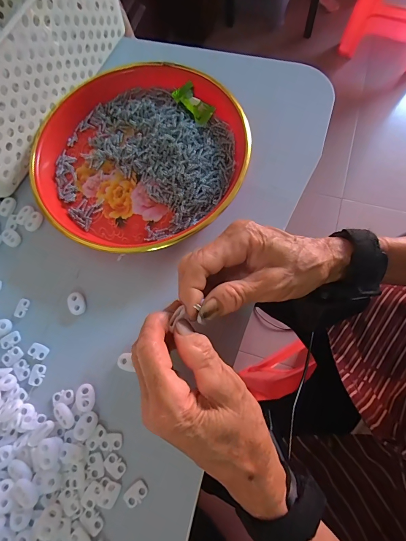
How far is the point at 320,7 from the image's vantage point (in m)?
1.362

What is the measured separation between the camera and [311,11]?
1.335 m

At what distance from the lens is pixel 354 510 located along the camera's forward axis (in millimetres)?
316

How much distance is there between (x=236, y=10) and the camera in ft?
4.165

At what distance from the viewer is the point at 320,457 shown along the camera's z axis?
36.2 centimetres

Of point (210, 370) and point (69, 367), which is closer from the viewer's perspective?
point (210, 370)

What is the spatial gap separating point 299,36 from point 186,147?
1453 mm

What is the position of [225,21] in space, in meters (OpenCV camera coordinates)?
(0.094, -1.054, 1.311)

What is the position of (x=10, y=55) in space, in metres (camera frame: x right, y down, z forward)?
(-0.165, -0.184, 0.265)

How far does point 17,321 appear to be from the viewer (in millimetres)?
291

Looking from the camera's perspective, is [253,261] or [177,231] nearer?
[253,261]

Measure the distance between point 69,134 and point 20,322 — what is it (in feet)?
0.690

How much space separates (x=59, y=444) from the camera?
247mm

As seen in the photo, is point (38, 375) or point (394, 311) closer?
point (38, 375)

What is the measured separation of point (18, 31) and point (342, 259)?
1.089 ft

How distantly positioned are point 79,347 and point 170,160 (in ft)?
0.671

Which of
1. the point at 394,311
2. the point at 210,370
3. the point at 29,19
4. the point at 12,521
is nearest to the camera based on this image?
the point at 210,370

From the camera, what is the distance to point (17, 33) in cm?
26.5

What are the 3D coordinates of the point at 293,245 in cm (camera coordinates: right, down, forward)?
(6.8, -1.9, 23.0)

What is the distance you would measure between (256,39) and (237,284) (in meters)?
1.567

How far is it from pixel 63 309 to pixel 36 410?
0.087 meters

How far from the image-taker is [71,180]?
0.331 m

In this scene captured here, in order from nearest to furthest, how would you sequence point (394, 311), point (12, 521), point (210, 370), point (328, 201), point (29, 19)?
point (210, 370), point (12, 521), point (29, 19), point (394, 311), point (328, 201)
